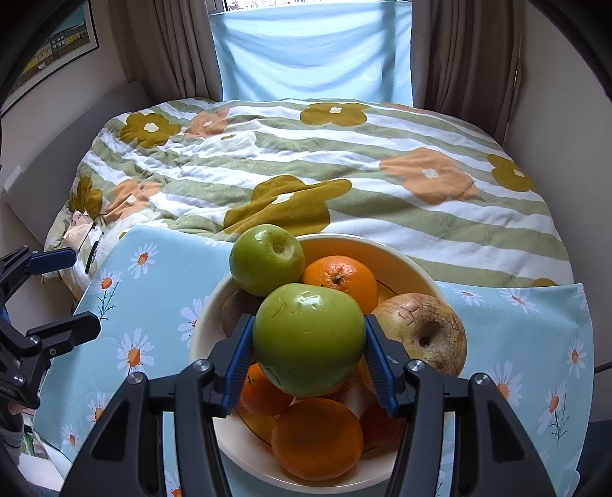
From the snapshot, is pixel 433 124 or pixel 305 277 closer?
pixel 305 277

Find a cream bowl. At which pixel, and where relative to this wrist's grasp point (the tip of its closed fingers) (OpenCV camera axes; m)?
(406,264), offset (0.077, -0.034, 0.046)

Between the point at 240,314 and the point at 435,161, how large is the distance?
26.76 inches

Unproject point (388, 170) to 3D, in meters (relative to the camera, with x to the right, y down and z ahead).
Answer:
(0.217, -0.244, 0.571)

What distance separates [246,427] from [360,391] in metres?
0.090

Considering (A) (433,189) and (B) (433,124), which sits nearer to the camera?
(A) (433,189)

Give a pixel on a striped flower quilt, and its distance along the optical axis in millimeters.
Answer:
(325, 161), 614 millimeters

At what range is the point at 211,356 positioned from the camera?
0.266 feet

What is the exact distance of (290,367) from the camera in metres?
0.088

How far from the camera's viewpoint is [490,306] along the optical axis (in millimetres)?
178

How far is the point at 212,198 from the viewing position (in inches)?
23.14

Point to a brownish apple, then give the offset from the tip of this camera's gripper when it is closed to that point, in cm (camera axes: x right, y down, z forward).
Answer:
(425, 337), offset (6.5, 0.6, -1.4)

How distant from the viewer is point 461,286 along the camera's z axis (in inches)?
8.78

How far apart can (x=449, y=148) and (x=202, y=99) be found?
1.297 metres

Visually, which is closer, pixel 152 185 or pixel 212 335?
pixel 212 335

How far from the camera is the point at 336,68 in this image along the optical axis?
94.5 centimetres

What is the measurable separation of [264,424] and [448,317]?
0.147m

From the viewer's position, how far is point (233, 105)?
2.888ft

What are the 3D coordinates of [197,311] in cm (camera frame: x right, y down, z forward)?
(-10.6, 4.9, 20.7)

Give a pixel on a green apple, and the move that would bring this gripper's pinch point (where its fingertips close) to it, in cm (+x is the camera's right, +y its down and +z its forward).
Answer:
(266, 264), offset (-2.7, -3.4, 1.9)

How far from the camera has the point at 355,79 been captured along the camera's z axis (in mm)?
976
